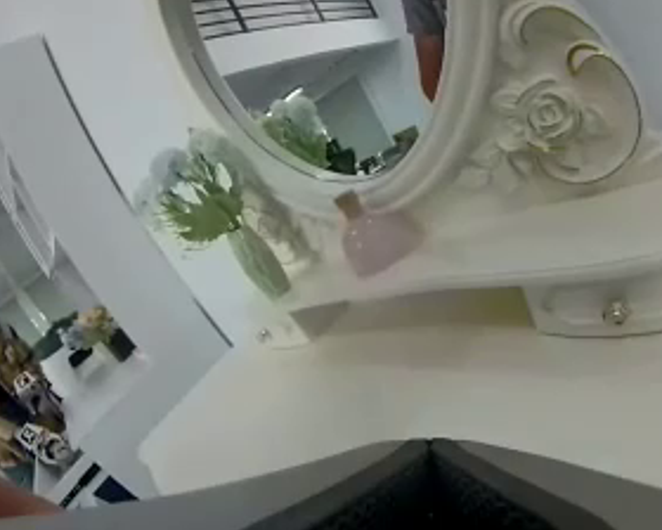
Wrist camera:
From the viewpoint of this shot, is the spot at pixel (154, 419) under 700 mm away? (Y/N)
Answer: N
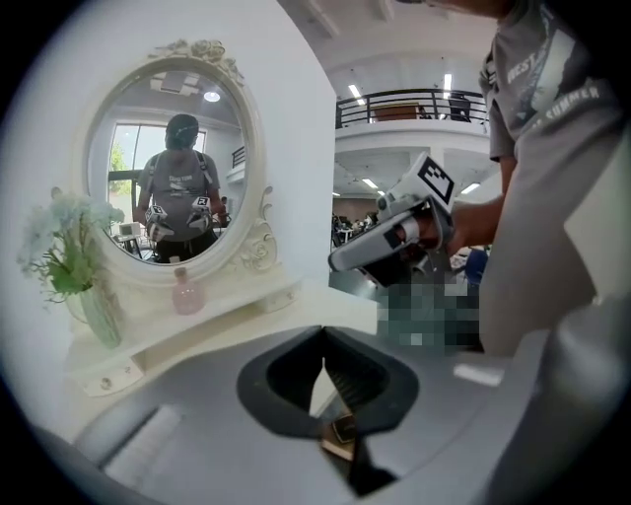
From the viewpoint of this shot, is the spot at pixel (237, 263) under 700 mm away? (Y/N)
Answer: Y
